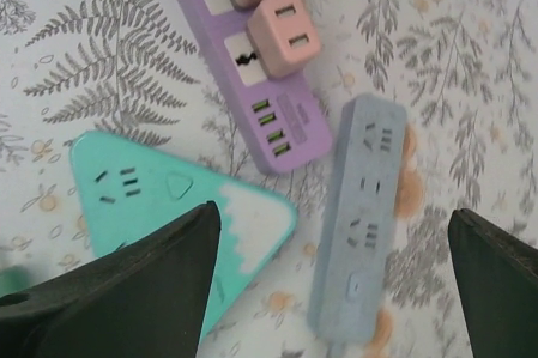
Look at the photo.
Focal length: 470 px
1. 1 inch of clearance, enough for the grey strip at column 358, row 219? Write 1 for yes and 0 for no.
0
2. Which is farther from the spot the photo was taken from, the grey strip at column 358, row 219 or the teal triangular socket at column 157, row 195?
the grey strip
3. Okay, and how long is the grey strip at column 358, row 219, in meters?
0.175 meters
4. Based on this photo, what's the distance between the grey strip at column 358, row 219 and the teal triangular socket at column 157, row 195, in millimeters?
134 millimeters
